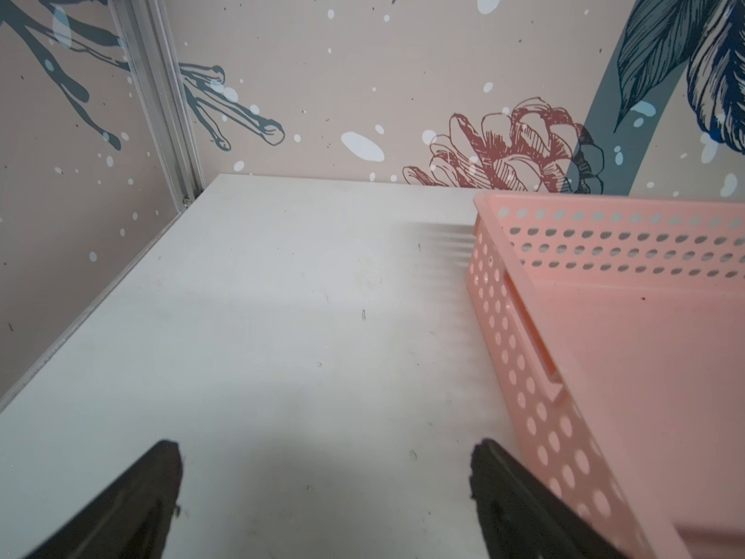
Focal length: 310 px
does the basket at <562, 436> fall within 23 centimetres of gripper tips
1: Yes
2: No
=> 1: Yes
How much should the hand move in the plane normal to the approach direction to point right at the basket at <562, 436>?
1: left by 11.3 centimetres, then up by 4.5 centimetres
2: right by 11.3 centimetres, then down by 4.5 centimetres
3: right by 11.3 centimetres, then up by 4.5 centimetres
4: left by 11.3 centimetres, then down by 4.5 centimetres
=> 2: right by 11.3 centimetres, then down by 4.5 centimetres
